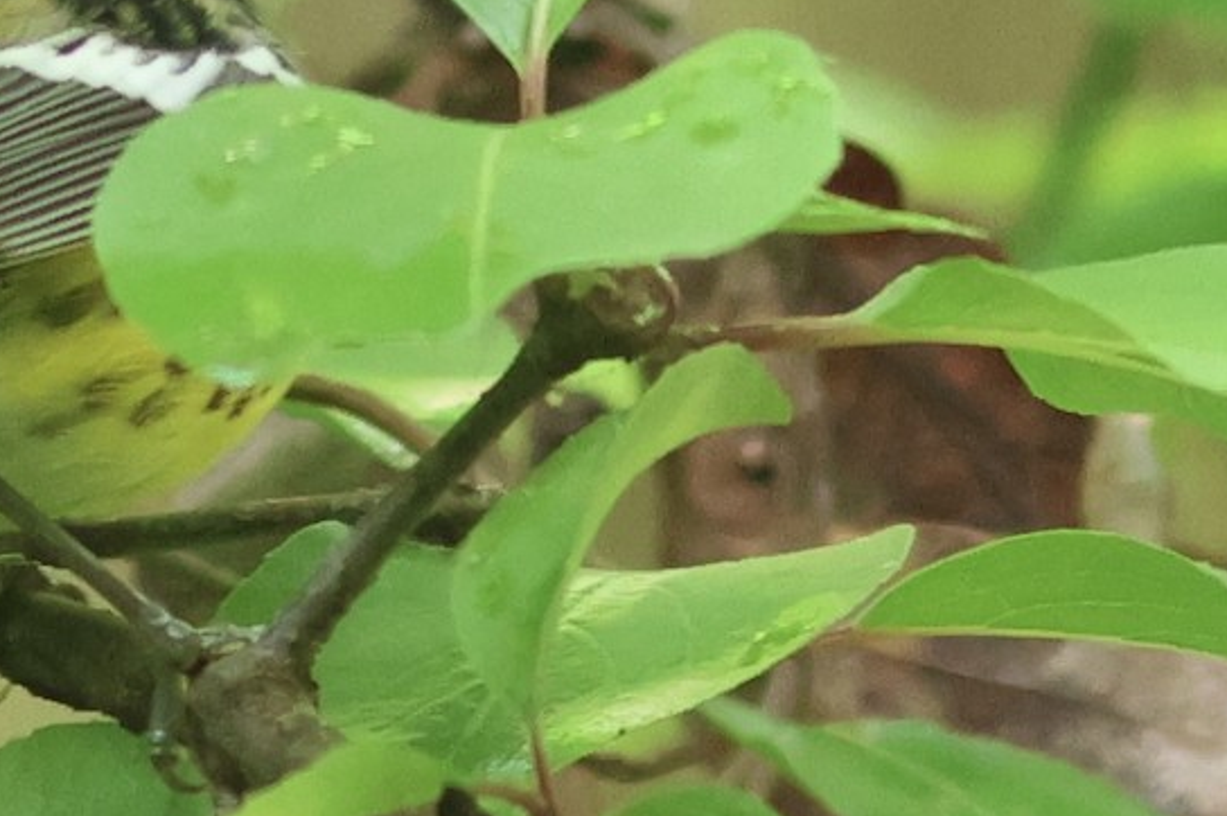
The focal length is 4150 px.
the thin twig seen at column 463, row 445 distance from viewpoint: 0.31 meters
